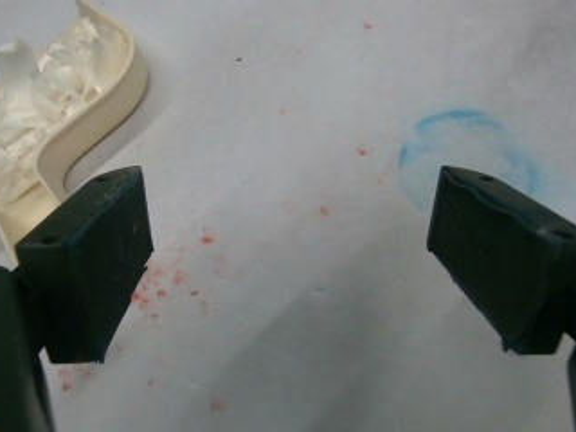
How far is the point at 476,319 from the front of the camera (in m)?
0.121

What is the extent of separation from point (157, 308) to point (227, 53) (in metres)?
0.132

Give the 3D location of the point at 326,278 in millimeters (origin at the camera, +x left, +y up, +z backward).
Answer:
(-13, -21, -135)

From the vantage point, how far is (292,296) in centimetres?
13.4

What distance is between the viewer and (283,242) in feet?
0.473

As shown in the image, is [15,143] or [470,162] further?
[15,143]

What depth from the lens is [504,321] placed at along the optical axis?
81 millimetres

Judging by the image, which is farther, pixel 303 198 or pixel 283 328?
pixel 303 198

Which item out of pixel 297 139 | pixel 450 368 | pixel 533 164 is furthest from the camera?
pixel 297 139

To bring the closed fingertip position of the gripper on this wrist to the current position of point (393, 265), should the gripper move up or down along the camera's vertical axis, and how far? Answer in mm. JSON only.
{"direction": "down", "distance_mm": 21}

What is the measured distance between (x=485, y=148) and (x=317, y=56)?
3.39 inches

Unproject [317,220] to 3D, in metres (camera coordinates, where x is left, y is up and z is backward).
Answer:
(-0.011, -0.002, -0.146)

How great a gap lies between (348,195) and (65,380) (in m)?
0.122

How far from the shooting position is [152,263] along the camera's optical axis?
5.93 inches

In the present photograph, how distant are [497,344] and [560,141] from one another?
0.253 feet

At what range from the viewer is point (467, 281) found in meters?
0.092

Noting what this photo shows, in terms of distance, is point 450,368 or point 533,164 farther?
point 533,164

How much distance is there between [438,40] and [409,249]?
0.101 m

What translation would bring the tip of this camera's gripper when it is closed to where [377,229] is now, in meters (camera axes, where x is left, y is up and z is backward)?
(-0.032, -0.009, -0.032)

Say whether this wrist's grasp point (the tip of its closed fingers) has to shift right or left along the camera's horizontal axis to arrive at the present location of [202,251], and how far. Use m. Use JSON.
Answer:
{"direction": "left", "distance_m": 0.033}

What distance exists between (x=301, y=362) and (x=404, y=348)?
0.032 metres

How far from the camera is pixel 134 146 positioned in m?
0.181

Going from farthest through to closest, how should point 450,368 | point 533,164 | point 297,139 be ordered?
point 297,139 → point 533,164 → point 450,368

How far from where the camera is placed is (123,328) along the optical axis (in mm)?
140

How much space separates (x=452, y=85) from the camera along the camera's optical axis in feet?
0.531

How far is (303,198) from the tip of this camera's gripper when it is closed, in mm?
43

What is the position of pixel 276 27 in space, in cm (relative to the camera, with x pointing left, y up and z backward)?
(0.6, 9.7, -20.0)
